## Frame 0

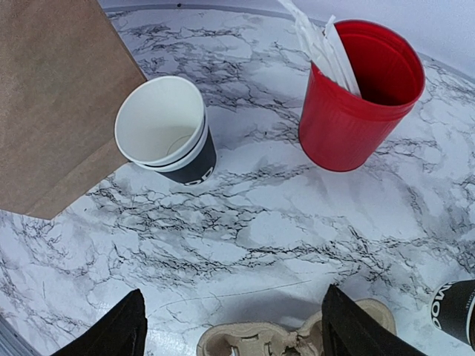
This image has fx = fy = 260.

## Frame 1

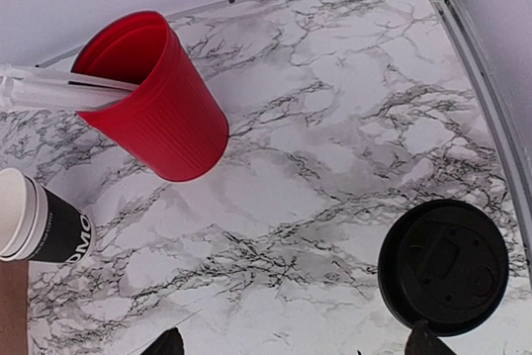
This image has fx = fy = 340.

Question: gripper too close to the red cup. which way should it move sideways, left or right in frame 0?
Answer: left

